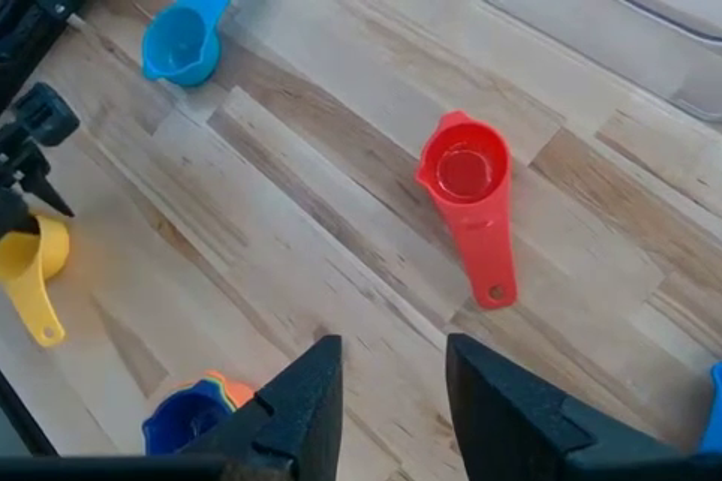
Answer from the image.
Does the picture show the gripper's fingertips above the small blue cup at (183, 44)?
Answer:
No
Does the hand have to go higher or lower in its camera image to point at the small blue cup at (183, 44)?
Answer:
Up
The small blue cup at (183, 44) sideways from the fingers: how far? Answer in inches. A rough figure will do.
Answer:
Left: 6 in
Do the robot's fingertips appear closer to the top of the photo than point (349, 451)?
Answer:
Yes
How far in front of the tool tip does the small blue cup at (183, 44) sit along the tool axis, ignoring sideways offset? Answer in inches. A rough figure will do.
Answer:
Roughly 15 in
